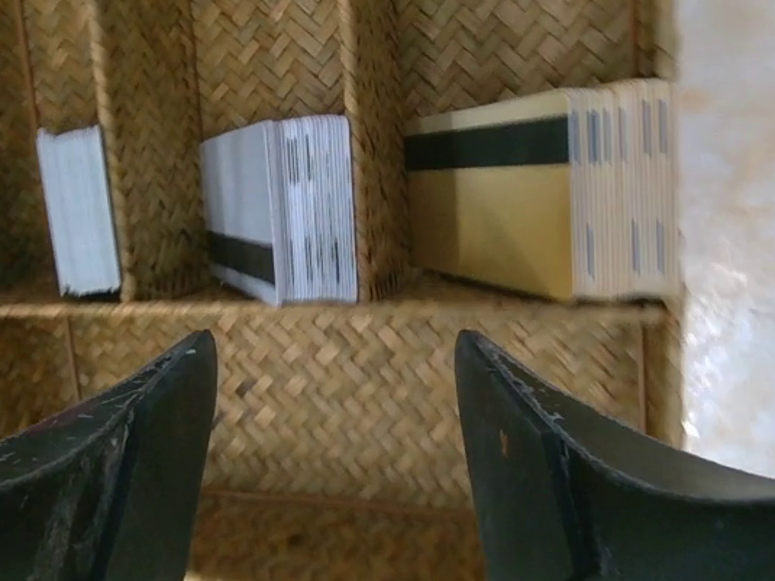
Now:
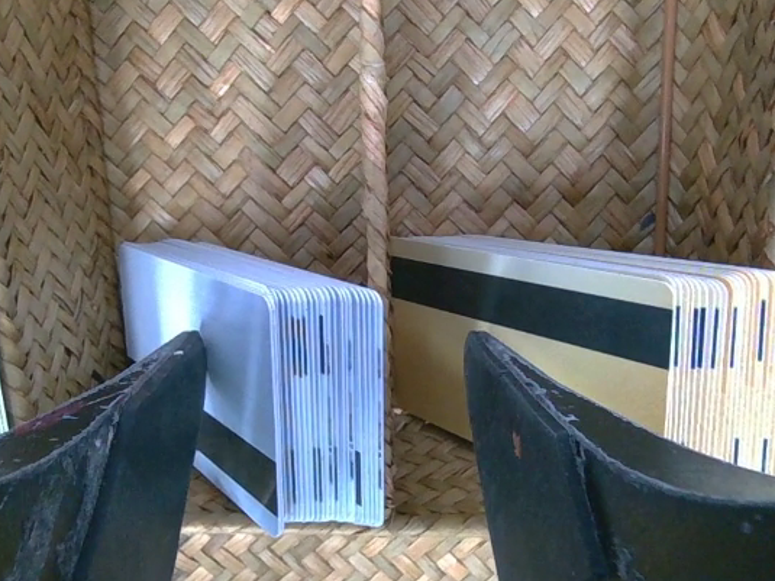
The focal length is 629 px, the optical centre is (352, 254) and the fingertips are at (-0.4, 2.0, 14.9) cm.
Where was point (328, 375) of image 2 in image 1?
[313, 181]
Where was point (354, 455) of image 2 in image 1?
[333, 241]
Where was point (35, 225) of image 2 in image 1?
[140, 107]
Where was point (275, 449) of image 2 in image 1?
[277, 238]
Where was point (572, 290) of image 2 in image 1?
[504, 123]
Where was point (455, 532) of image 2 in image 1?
[415, 310]
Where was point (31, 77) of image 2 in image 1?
[139, 5]
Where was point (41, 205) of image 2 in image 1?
[144, 94]
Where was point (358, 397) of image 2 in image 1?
[334, 196]
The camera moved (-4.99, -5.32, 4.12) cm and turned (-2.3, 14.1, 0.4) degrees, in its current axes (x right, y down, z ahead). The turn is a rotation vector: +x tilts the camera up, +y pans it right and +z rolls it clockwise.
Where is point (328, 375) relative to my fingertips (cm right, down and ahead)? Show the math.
In image 1: (313, 181)
Lens distortion: small
Corrected for the turn = (313, 181) rotated by (2.3, -14.1, -0.4) degrees = (151, 152)
Parallax in y = 152 - 375 = -223 px
Pixels from centre = 152 - 254 = -102 px
Depth = (focal length * move down - pixels from centre * move ahead) / parallax = (629 * (-5.32) - (-102) * 4.12) / (-223) = (-3346.28 - (-420.24)) / (-223) = -2926.04 / (-223) = 13.1 cm
Right of the camera = (x - centre x) * depth / focal length = (328 - 352) * 13.1 / 629 = -0.5 cm
Down from the camera = (y - centre y) * depth / focal length = (375 - 254) * 13.1 / 629 = 2.5 cm
Offset = (right, down, depth) - fingertips = (-0.5, 2.5, 13.1) - (-0.4, 2.0, 14.9) = (-0.1, 0.5, -1.8) cm
Is that point where the fingertips would close? maybe
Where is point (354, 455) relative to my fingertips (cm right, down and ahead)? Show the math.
In image 1: (333, 241)
Lens distortion: small
Corrected for the turn = (333, 241) rotated by (2.3, -14.1, -0.4) degrees = (173, 215)
Parallax in y = 215 - 455 = -240 px
Pixels from centre = 215 - 254 = -39 px
Depth = (focal length * move down - pixels from centre * move ahead) / parallax = (629 * (-5.32) - (-39) * 4.12) / (-240) = (-3346.28 - (-160.68)) / (-240) = -3185.6 / (-240) = 13.3 cm
Right of the camera = (x - centre x) * depth / focal length = (354 - 352) * 13.3 / 629 = 0.0 cm
Down from the camera = (y - centre y) * depth / focal length = (455 - 254) * 13.3 / 629 = 4.3 cm
Offset = (right, down, depth) - fingertips = (0.0, 4.3, 13.3) - (-0.4, 2.0, 14.9) = (0.4, 2.3, -1.6) cm
Is that point where the fingertips would close? maybe
